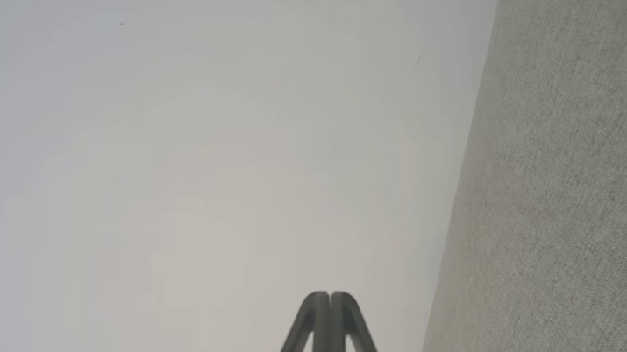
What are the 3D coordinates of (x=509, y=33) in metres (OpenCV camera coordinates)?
(0.132, -0.095, 0.299)

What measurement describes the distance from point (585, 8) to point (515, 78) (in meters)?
0.074

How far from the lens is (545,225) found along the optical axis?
0.223 meters

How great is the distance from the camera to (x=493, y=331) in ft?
0.902

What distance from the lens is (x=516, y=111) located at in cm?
27.0

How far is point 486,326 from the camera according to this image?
0.288m

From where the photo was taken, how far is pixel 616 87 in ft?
0.585

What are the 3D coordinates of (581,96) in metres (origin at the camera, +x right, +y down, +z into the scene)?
(0.126, -0.037, 0.203)

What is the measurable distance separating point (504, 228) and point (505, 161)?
4.4 centimetres

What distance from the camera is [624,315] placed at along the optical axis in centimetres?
16.1

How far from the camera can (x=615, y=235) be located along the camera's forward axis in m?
0.170

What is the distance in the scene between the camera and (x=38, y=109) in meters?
0.483

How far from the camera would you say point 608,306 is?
0.170 metres

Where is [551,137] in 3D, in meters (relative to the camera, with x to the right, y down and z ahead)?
(0.124, -0.020, 0.225)
